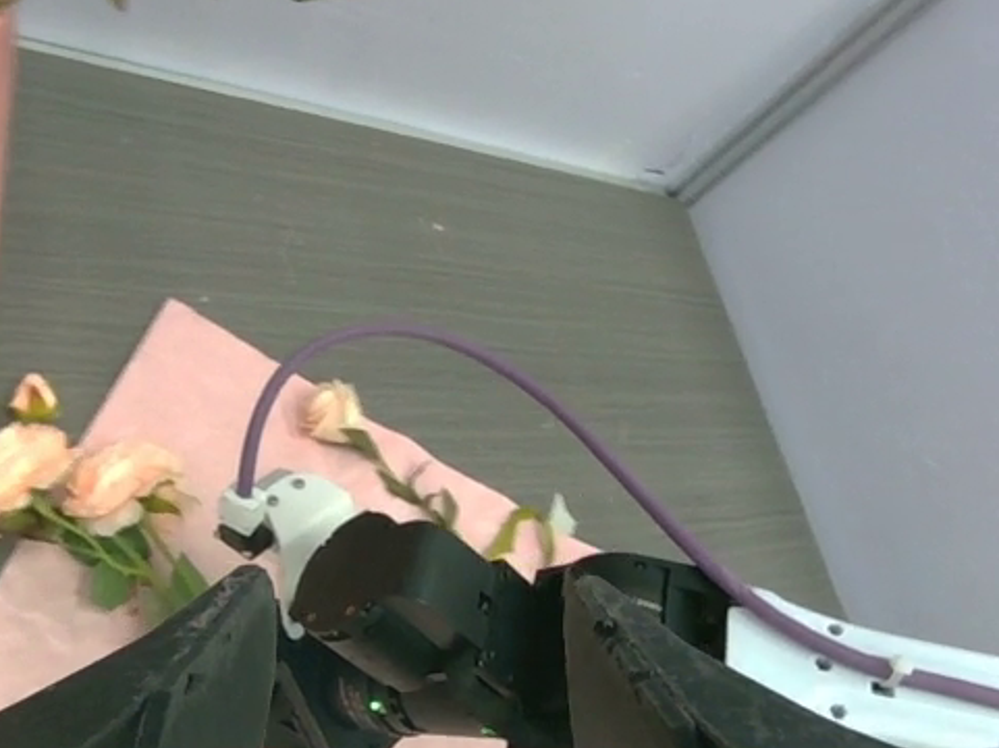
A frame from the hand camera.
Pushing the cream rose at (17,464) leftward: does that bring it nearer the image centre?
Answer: no
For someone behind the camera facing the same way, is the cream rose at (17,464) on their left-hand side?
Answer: yes
